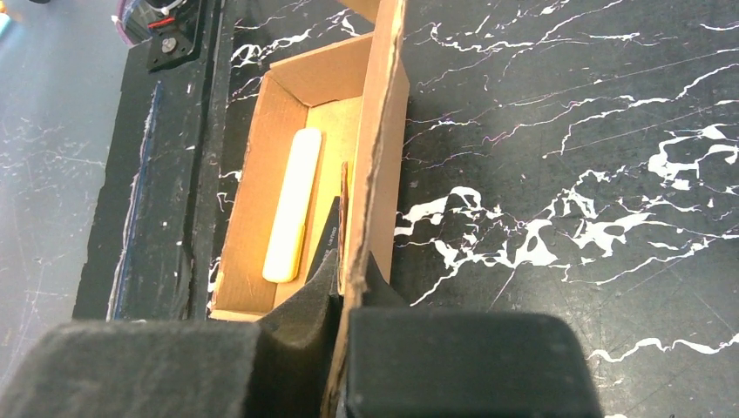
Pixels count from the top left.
**Question:** Quick one: depth of the spot at pixel (658,308)? Measure in inches. Number only.
**Answer:** 7.4

**Question:** How far does the spot at pixel (111,161) lie from the point of view of this shot? Measure in inches. Number only.
**Answer:** 15.6

**Question:** What's the spatial distance between the spot at pixel (240,236) and the spot at pixel (190,16)? Measure in inches. Number only.
**Answer:** 12.5

**Question:** In this picture, how far from the camera is the spot at pixel (240,236)? Measure in inches. Number only.
**Answer:** 9.7

